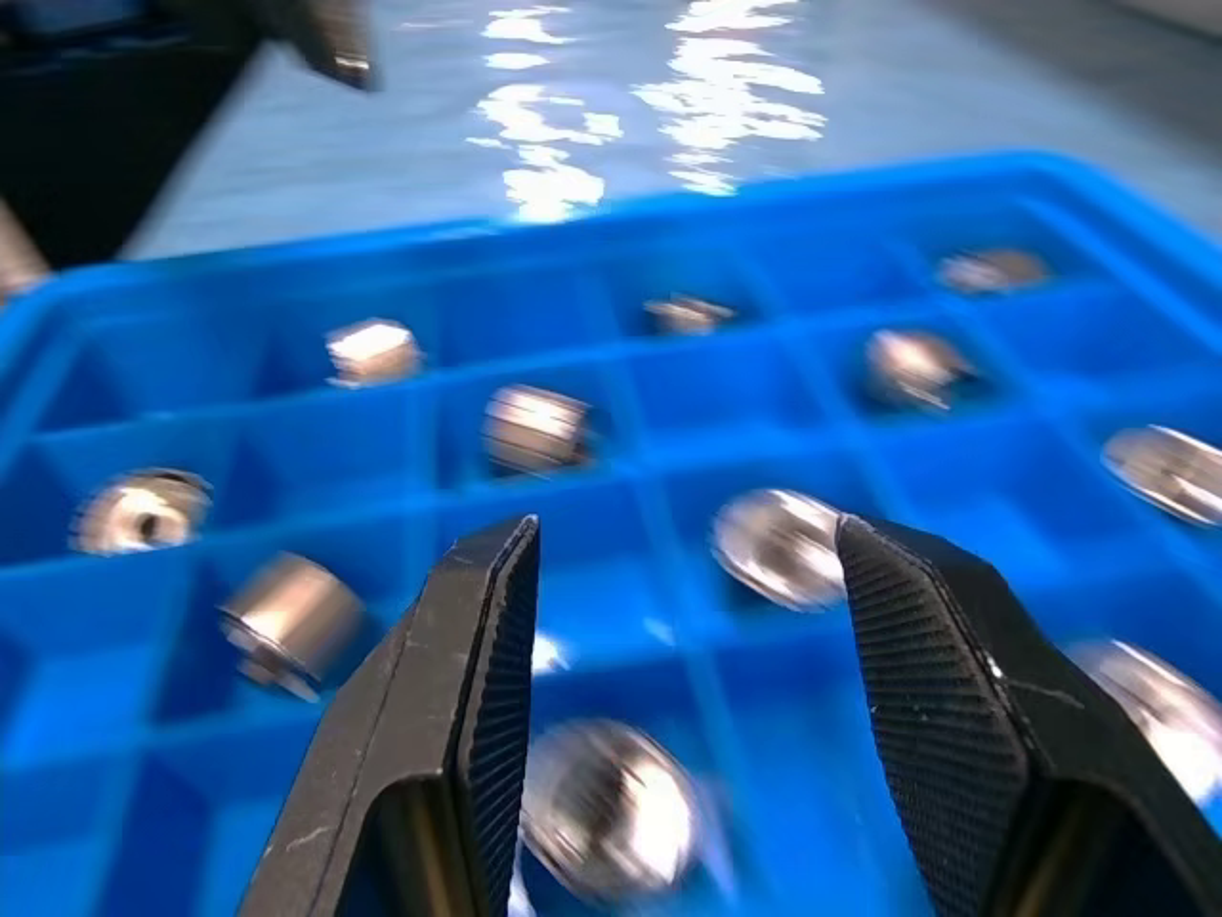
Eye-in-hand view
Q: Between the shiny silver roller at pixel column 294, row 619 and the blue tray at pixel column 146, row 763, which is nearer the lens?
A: blue tray
